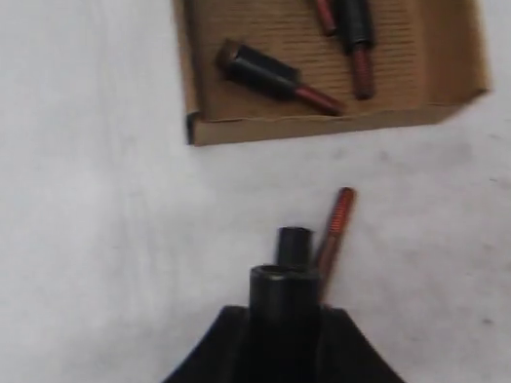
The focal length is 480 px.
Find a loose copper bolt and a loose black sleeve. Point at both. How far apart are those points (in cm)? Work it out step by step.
Loose copper bolt: pixel (333, 245), depth ≈ 25.9 cm
Loose black sleeve: pixel (295, 243), depth ≈ 24.8 cm
Difference in the image plane ≈ 2.0 cm
Depth difference = 25.9 - 24.8 = 1.1 cm
Straight-line distance = √(difference in the image plane² + depth difference²) = √(2.0² + 1.1²) = 2.3 cm
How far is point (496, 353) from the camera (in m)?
0.278
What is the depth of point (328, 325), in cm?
10.5
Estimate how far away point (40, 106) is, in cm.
24.9
